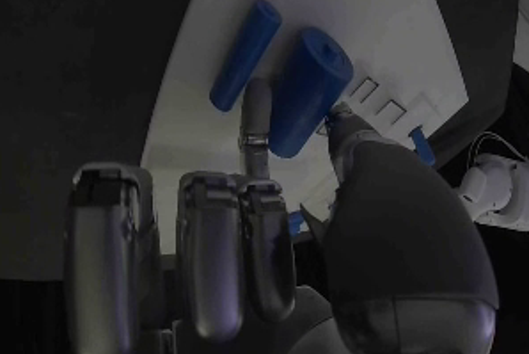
the blue cylinder at column 316, row 72 grip opening:
1 inch
